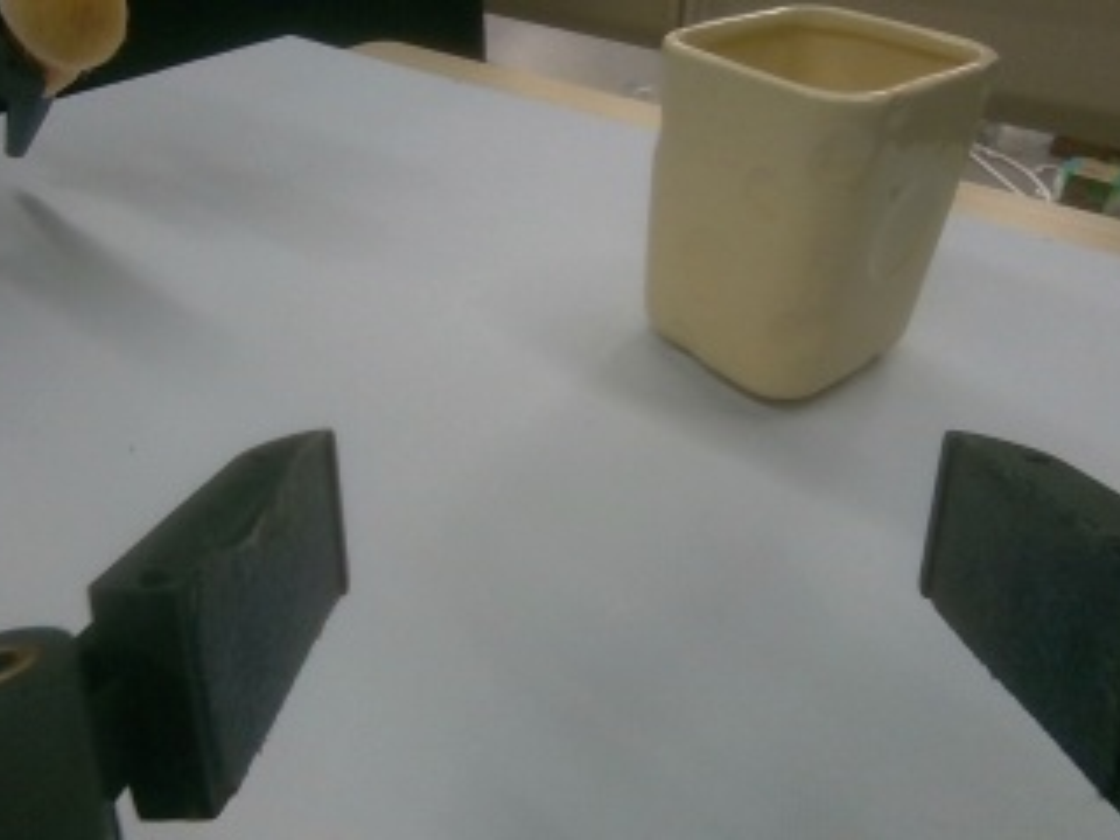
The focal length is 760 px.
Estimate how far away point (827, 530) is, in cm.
22.8
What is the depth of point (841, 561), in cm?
21.9
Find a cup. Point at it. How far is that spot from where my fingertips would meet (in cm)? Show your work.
Where the fingertips would meet: pixel (623, 464), depth ≈ 11.2 cm
Cup: pixel (824, 96), depth ≈ 20.0 cm
Ahead = object depth - fingertip depth = 20.0 - 11.2 = 8.8 cm
Right of the fingertips ≈ 6.0 cm
Down from the fingertips ≈ -9.2 cm
Straight-line distance = √(ahead² + right² + down²) = √(8.8² + 6.0² + (-9.2)²) = 14.1 cm
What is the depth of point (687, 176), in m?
0.25
